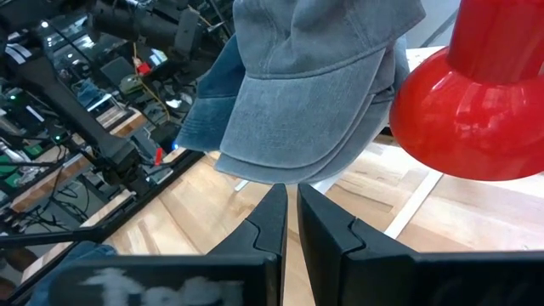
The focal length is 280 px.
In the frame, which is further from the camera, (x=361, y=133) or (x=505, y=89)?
(x=361, y=133)

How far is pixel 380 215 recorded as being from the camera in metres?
0.369

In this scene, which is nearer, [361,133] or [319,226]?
[319,226]

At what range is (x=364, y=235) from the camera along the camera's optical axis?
6.5cm

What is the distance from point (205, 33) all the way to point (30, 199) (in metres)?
1.726

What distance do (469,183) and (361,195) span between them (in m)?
0.135

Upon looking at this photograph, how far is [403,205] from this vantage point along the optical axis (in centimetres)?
36.6

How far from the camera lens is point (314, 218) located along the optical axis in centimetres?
7.9

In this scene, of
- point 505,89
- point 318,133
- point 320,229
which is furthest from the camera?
point 318,133

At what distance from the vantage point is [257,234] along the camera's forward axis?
2.60 inches

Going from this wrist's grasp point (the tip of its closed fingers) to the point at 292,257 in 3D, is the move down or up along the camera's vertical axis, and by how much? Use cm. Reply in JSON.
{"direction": "down", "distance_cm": 13.0}

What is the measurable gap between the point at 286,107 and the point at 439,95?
116 millimetres

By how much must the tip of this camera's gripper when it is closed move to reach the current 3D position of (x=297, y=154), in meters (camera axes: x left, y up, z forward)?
(-0.011, 0.017, 0.119)

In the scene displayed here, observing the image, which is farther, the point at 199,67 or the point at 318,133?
the point at 199,67

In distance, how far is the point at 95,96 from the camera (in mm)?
2254

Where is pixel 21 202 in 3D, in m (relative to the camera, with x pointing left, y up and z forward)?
(1.365, -0.275, 1.498)

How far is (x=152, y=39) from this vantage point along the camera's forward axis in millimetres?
403

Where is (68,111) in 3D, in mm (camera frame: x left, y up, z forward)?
(424, 86, 573)

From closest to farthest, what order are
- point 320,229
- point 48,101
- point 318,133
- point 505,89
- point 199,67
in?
point 320,229, point 505,89, point 318,133, point 199,67, point 48,101

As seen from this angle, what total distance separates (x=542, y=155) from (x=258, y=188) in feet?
1.378

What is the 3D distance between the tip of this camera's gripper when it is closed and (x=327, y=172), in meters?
0.133

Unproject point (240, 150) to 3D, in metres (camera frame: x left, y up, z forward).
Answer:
(0.026, 0.002, 0.244)

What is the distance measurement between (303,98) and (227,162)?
0.089 metres

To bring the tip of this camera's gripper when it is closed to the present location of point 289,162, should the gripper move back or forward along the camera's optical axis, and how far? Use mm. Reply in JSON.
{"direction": "forward", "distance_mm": 118}

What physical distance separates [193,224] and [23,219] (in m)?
1.639

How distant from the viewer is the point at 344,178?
1.497 ft

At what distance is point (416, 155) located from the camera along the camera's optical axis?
22.1 centimetres
